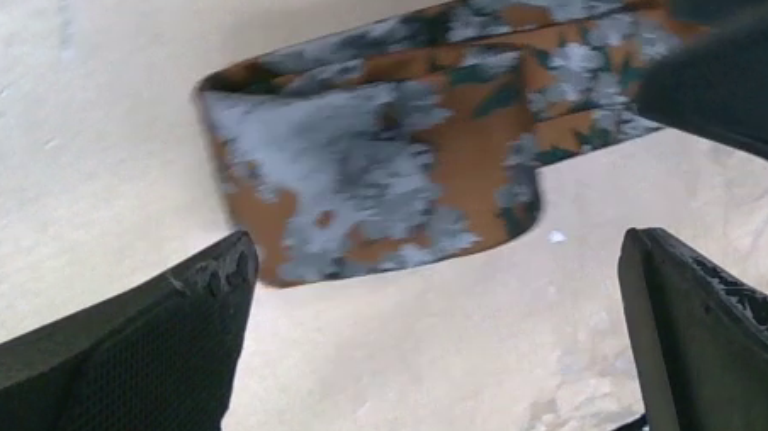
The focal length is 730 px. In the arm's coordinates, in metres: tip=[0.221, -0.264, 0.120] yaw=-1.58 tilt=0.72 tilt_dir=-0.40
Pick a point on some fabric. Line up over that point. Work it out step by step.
Fabric: at (391, 124)
Where the gripper would land: (399, 183)
Gap right in the picture ≈ -0.001 m
Gap up in the picture ≈ 0.016 m
Picture right, in the arm's axes = (cos(yaw), sin(yaw)) = (cos(-1.58), sin(-1.58)) = (-0.009, -1.000)
Picture up, in the arm's axes = (-sin(yaw), cos(yaw)) = (1.000, -0.009)
Move = gap right × picture right + gap up × picture up = -0.001 × (-0.009, -1.000) + 0.016 × (1.000, -0.009) = (0.016, 0.001) m
New position = tip + move = (0.221, -0.264) + (0.016, 0.001) = (0.237, -0.263) m
Distance to move = √(0.016² + 0.001²) = 0.016 m
Lined up to begin with (within 0.02 m)? 0.016 < 0.02, so yes
